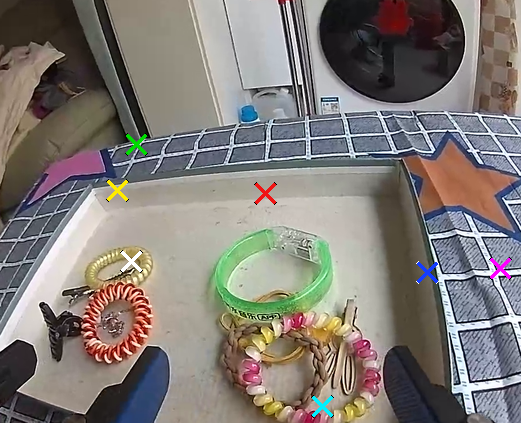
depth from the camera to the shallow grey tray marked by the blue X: 0.18 m
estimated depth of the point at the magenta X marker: 0.20 m
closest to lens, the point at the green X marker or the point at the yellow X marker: the point at the yellow X marker
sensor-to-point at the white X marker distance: 0.27 m
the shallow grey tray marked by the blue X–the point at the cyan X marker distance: 0.09 m
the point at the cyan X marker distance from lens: 0.16 m
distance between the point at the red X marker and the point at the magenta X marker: 0.20 m
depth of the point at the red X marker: 0.30 m
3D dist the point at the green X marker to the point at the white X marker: 0.23 m
